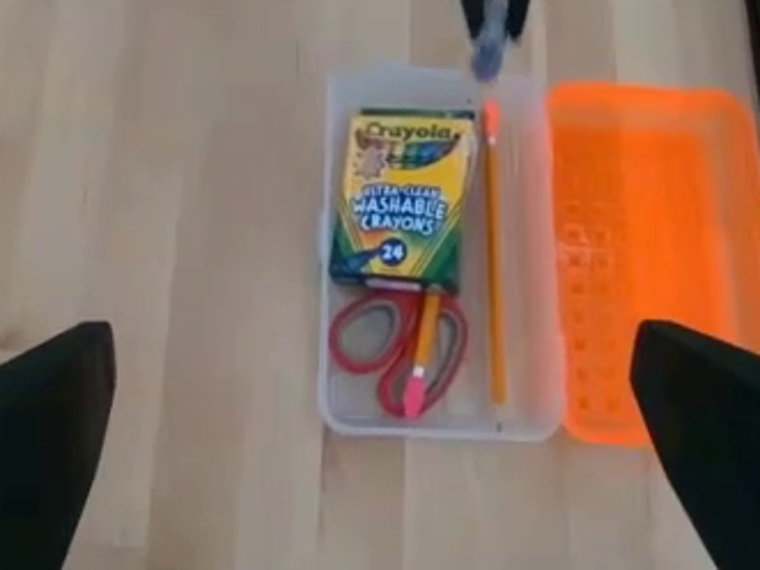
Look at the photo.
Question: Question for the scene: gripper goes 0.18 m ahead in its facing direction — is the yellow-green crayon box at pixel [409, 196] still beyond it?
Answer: yes

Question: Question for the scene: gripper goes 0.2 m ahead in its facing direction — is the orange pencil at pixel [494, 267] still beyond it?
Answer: yes

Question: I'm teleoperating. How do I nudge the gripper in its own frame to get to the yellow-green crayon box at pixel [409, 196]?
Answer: Move 0.056 m right, 0.074 m down and 0.306 m forward.

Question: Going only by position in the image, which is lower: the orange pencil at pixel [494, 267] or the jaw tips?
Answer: The jaw tips are lower in the image.

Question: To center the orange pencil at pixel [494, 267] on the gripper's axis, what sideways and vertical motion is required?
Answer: To center the orange pencil at pixel [494, 267] on the tool axis, the gripper moves 0.113 m right and 0.123 m down.

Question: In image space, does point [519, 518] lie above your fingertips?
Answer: No.

